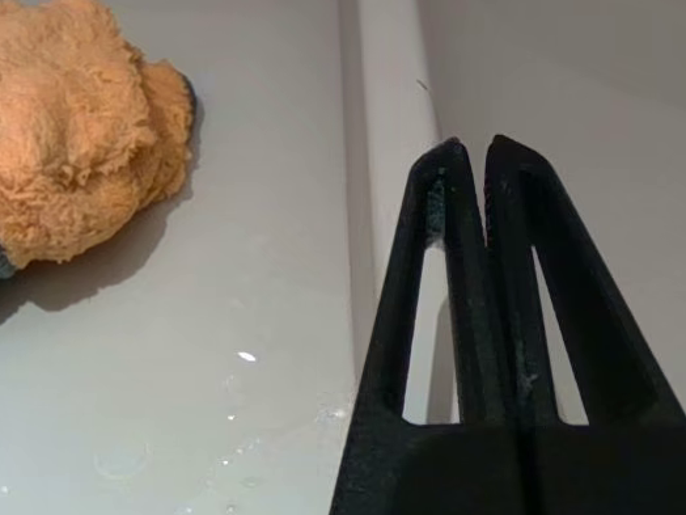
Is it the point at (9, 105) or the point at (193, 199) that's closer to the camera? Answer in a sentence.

Of the point at (9, 105) and the point at (193, 199), the camera is closer to the point at (9, 105).

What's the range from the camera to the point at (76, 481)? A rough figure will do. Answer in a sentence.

The z-distance from the camera to the point at (76, 481) is 20 centimeters.

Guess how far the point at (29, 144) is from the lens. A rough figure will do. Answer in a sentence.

In this image, the depth of the point at (29, 144) is roughly 20 centimeters.

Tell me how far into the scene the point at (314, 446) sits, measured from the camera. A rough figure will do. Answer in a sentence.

Seen from the camera, the point at (314, 446) lies at a depth of 20 centimeters.

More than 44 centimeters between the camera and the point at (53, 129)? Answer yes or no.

No

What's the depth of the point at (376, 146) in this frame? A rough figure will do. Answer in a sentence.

The distance between the camera and the point at (376, 146) comes out to 18 centimeters.

